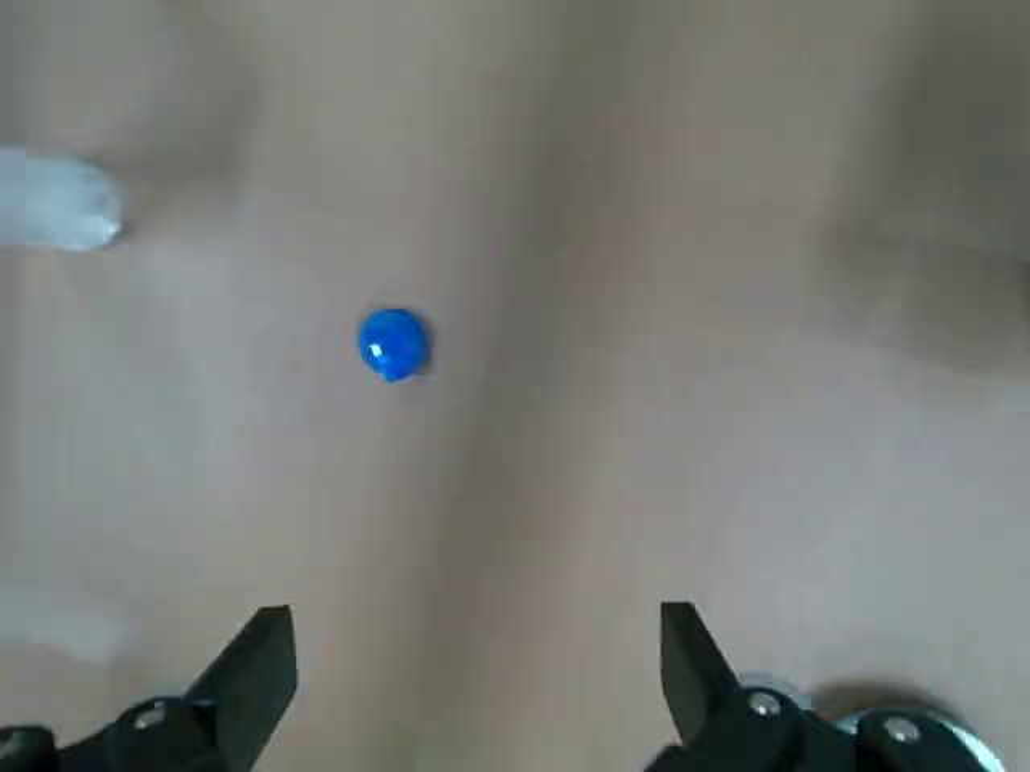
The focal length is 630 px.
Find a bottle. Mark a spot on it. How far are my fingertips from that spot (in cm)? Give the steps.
Where the fingertips would meet: at (483, 607), depth ~ 15.6 cm
Bottle: at (57, 206), depth ~ 54.2 cm
Forward = object depth - fingertip depth = 54.2 - 15.6 = 38.6 cm
Right of the fingertips ~ -39.5 cm
Down from the fingertips ~ -21.5 cm
Straight-line distance = sqrt(forward**2 + right**2 + down**2) = sqrt(38.6**2 + (-39.5)**2 + (-21.5)**2) = 59.3 cm
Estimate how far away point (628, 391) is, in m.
0.580
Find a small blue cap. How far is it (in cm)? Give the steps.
Location: (393, 344)
Edges: (358, 344), (432, 344)
Size in pixels = 432 - 358 = 74 px
Real size ~ 6.9 cm
Depth = focal length * real size / size in pixels = 630 * 6.9 / 74 = 58.7 cm
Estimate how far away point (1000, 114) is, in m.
0.507
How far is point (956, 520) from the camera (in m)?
0.560
